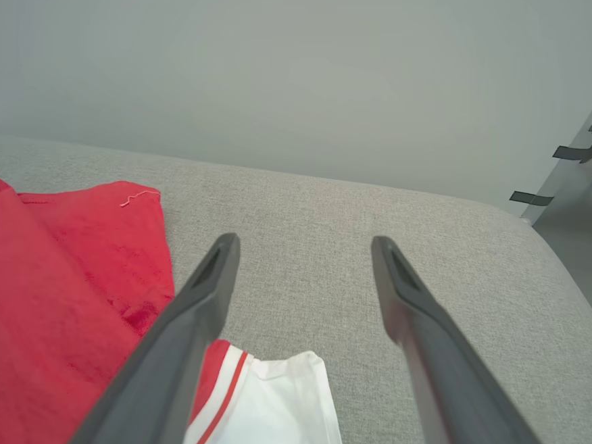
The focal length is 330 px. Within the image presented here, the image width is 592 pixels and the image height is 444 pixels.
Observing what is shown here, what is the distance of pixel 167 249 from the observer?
0.28 m

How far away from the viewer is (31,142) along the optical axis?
429 millimetres

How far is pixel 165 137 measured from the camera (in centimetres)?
64.0

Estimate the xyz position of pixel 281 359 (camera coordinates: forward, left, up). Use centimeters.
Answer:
(23.3, 1.0, -9.7)

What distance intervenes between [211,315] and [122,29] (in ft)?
1.98

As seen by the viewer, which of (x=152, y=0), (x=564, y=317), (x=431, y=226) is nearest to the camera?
(x=564, y=317)

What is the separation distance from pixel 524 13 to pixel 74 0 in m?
0.65

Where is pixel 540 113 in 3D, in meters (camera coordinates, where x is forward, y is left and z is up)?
(0.469, -0.353, 0.157)

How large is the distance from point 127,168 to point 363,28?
1.186ft

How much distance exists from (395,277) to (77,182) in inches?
15.01

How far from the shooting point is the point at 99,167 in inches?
15.25

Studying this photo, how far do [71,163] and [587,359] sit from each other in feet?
1.82

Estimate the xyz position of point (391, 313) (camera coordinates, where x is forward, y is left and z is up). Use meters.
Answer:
(0.087, -0.025, -0.024)

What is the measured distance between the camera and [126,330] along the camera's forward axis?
0.661ft

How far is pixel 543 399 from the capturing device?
236 mm

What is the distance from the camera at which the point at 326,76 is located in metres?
0.50

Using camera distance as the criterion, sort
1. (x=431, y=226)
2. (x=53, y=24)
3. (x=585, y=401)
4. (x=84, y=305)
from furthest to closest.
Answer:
1. (x=53, y=24)
2. (x=431, y=226)
3. (x=585, y=401)
4. (x=84, y=305)

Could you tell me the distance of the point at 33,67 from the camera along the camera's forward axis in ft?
1.95

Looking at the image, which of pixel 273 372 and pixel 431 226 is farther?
pixel 431 226

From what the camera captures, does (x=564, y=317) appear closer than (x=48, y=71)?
Yes

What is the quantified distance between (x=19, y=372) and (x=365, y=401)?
8.44 inches

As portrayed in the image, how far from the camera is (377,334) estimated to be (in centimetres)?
25.6

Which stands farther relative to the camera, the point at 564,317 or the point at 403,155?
the point at 403,155
